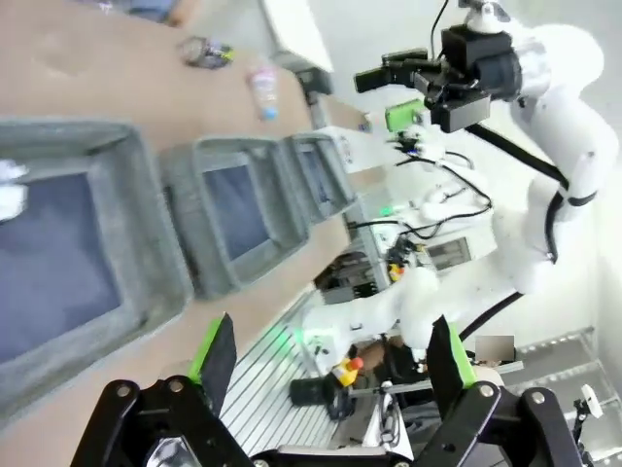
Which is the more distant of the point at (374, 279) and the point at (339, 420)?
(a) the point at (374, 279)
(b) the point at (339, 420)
a
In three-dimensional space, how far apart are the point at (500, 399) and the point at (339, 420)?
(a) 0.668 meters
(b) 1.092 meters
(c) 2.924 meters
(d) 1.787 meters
b
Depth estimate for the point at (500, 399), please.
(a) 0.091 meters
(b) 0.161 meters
a
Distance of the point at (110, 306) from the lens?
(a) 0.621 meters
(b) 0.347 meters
b
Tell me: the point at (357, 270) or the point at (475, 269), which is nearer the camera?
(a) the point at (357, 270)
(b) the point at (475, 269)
b
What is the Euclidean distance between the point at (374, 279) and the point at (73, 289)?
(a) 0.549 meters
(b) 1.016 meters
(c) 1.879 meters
c
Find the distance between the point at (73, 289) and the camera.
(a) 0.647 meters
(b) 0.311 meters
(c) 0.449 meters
b
